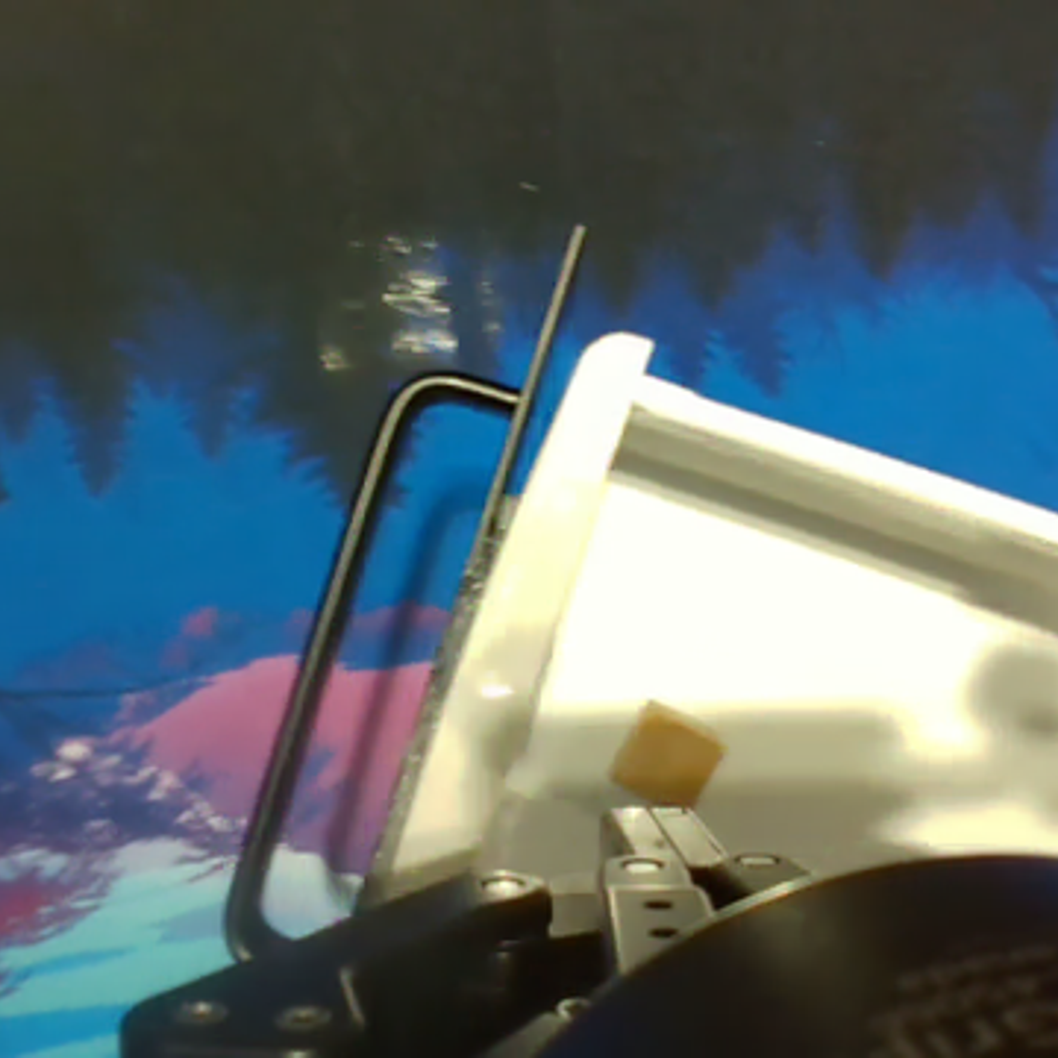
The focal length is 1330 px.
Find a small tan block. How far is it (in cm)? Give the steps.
Location: (665, 753)
Edge pixels: (629, 738), (708, 783)
Size in the image = sqrt((708 - 629)**2 + (783 - 738)**2) = 91 px
Actual size ~ 2.1 cm
Distance from the camera = focal length * actual size / size in the image = 1330 * 2.1 / 91 = 30.7 cm
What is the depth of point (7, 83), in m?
0.422
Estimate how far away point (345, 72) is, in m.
0.421
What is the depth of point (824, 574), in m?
0.323
